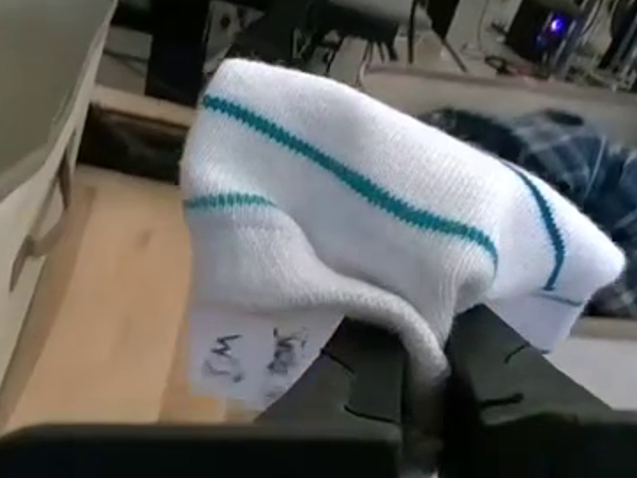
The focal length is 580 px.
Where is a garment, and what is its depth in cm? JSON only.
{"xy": [359, 217], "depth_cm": 9.3}
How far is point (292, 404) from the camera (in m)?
0.06
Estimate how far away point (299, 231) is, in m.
0.09
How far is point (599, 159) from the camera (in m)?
0.37
